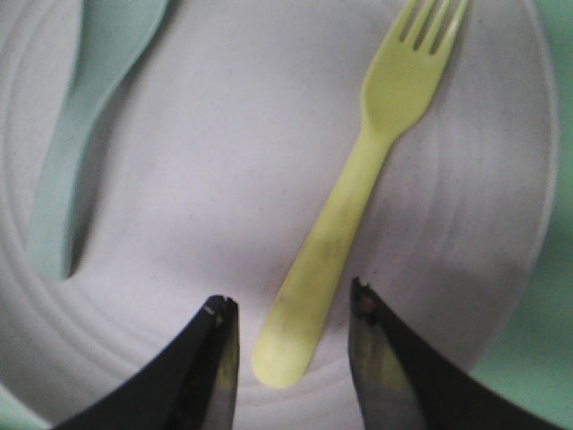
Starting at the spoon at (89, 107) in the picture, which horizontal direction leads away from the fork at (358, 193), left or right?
Left.
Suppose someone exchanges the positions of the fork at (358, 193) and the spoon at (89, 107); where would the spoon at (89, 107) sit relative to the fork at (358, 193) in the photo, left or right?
Right.
